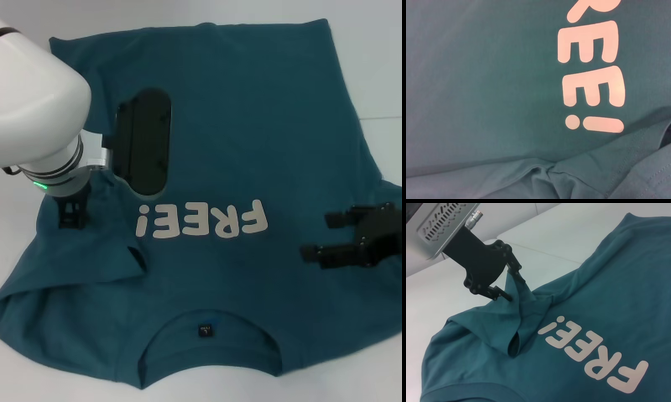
Depth estimate for the letters seen at (593, 79), please.
A. 12.2 cm
B. 23.1 cm
C. 43.8 cm
D. 82.9 cm
-> B. 23.1 cm
Depth estimate for point (602, 84), please.
A. 22.8 cm
B. 15.5 cm
-> A. 22.8 cm
Depth estimate for point (451, 68), please.
A. 31.4 cm
B. 68.6 cm
-> A. 31.4 cm
Depth estimate for point (619, 87), please.
A. 12.0 cm
B. 41.0 cm
C. 75.9 cm
D. 22.1 cm
-> D. 22.1 cm
Depth estimate for point (614, 80), please.
A. 5.8 cm
B. 22.3 cm
C. 43.7 cm
D. 11.4 cm
-> B. 22.3 cm
Depth estimate for point (428, 45), please.
A. 200.6 cm
B. 33.0 cm
C. 60.2 cm
D. 109.9 cm
-> B. 33.0 cm
Range to point (454, 65)?
A. 16.5 cm
B. 31.1 cm
-> B. 31.1 cm
